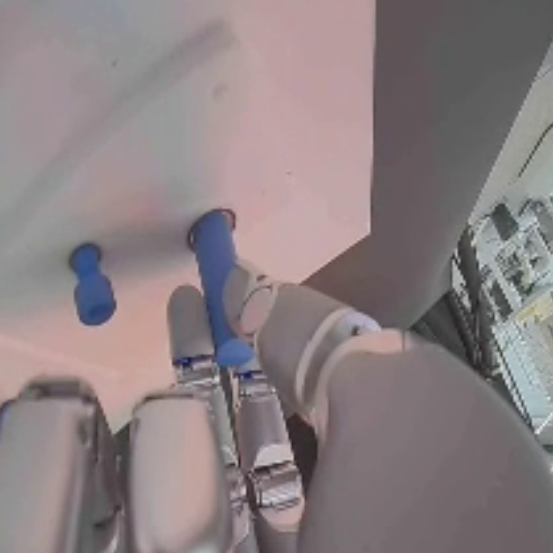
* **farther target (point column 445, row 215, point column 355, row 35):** Point column 445, row 215.
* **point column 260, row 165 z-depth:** 148 millimeters.
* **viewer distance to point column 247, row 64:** 112 millimeters.
